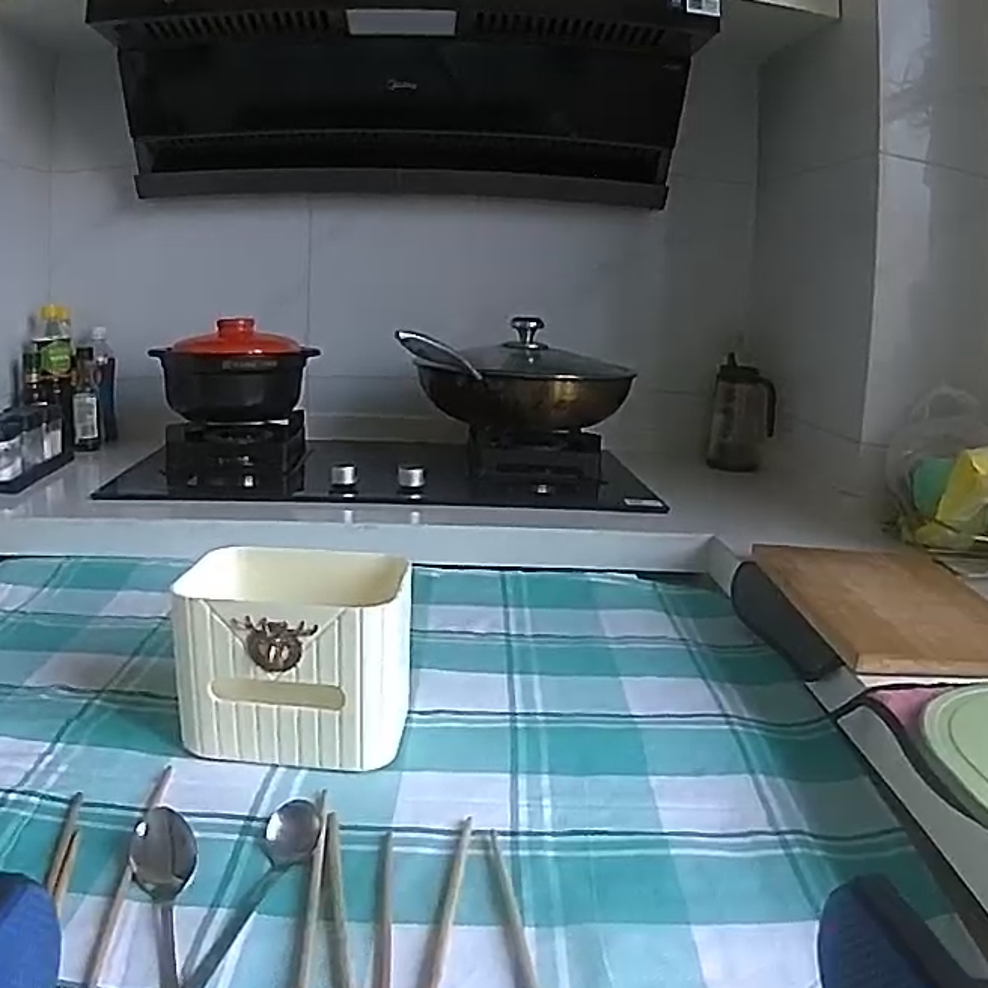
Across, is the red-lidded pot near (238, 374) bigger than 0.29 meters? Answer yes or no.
No
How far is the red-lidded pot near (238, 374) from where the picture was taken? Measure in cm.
I'd estimate 125.9 centimeters.
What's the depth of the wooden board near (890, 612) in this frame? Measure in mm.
774 millimeters, roughly.
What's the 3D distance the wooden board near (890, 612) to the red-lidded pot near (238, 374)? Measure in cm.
About 90.8 centimeters.
